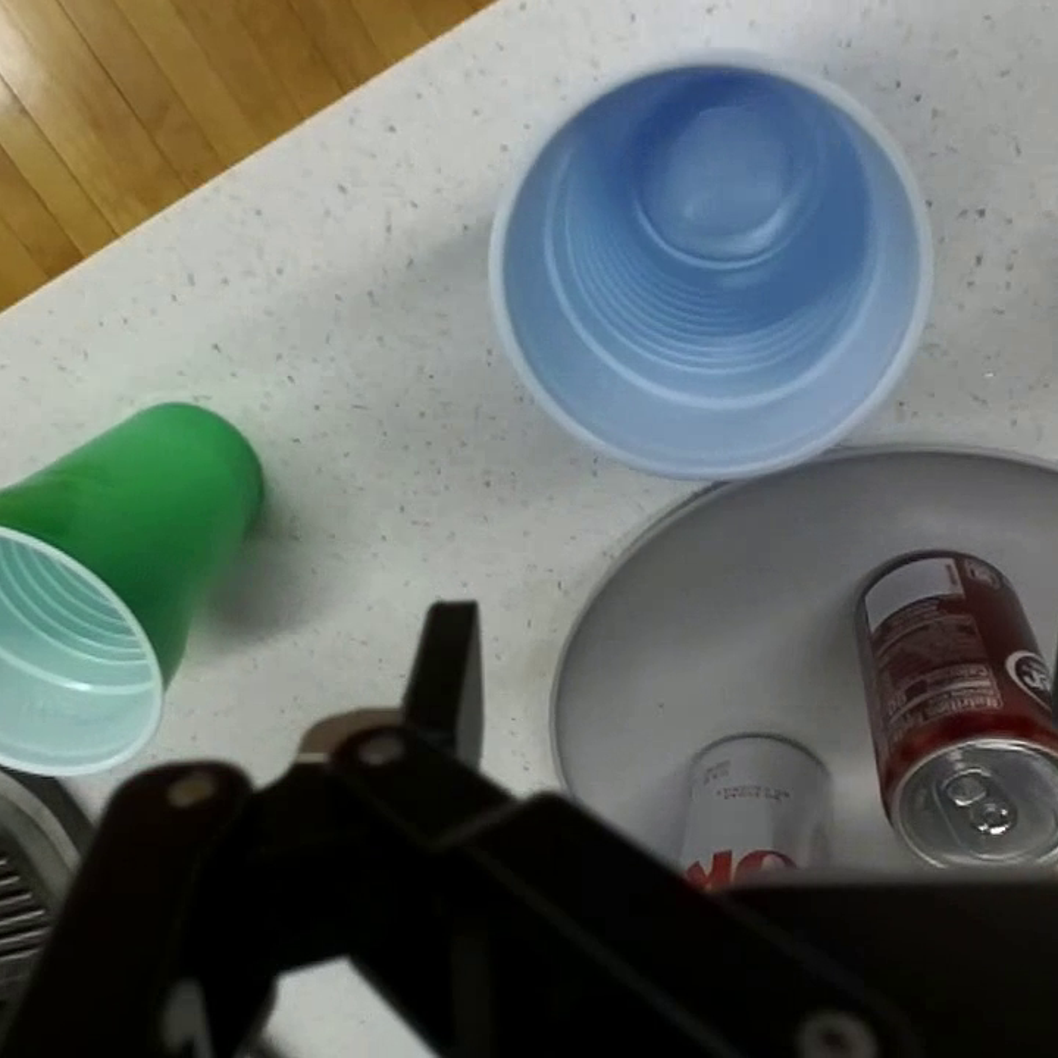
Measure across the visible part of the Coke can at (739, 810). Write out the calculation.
Real span ≈ 5.4 cm
Edge pixels: (684, 808), (827, 815)
Span in pixels = √((827 − 684)² + (815 − 808)²) = 143 px
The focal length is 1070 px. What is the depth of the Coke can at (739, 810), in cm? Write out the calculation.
Distance from the camera = focal length × real span / span in pixels = 1070 × 5.4 / 143 = 40.4 cm
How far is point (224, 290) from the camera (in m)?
0.37
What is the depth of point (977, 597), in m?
0.35
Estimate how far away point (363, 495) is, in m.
0.41
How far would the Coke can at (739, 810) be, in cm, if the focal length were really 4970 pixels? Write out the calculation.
Distance from the camera = focal length × real span / span in pixels = 4970 × 5.4 / 143 = 187.7 cm
